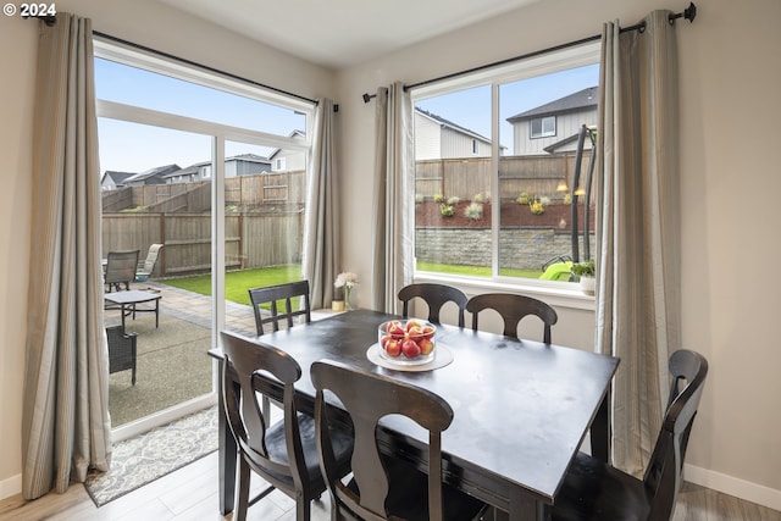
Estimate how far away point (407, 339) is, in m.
1.763
